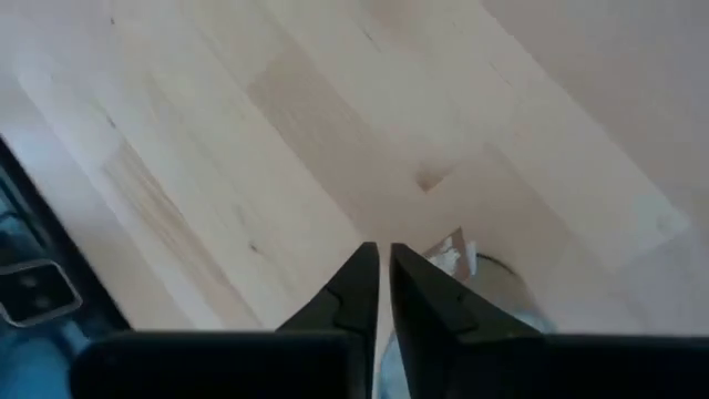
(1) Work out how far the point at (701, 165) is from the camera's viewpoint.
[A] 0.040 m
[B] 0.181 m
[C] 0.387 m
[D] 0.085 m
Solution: [B]
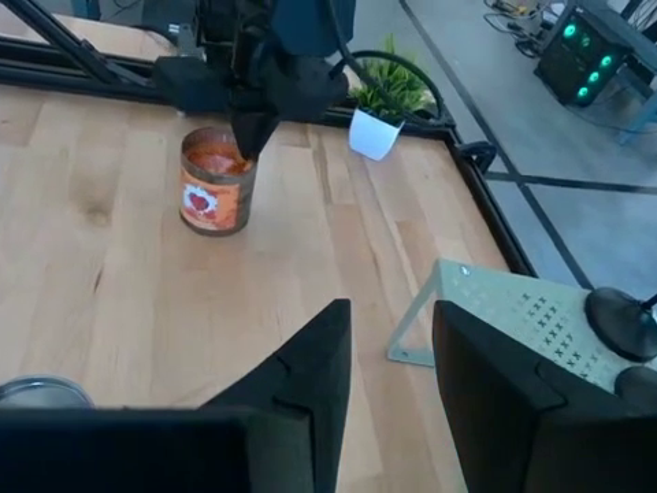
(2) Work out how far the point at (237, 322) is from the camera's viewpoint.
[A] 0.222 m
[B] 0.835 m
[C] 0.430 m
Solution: [C]
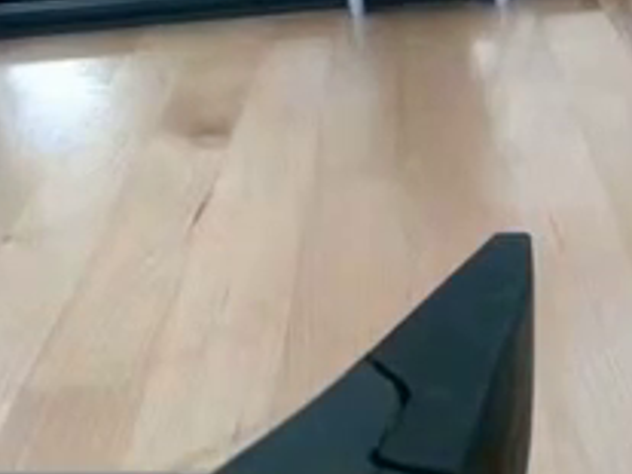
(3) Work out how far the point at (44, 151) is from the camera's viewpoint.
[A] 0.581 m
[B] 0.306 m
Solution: [A]
